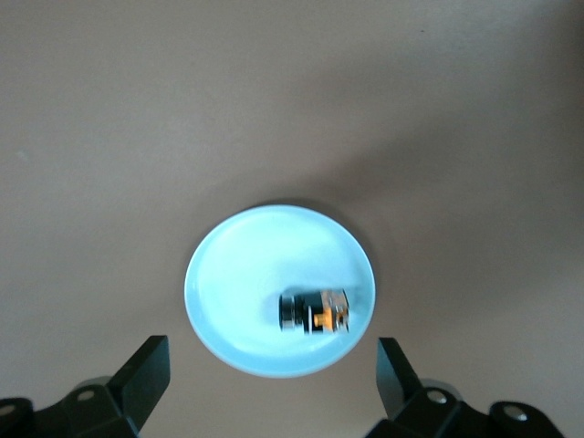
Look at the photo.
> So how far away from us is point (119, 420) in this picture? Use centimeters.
8.7 cm
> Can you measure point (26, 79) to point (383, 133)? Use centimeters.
31.2 cm
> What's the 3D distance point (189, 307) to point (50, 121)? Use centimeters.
20.9 cm
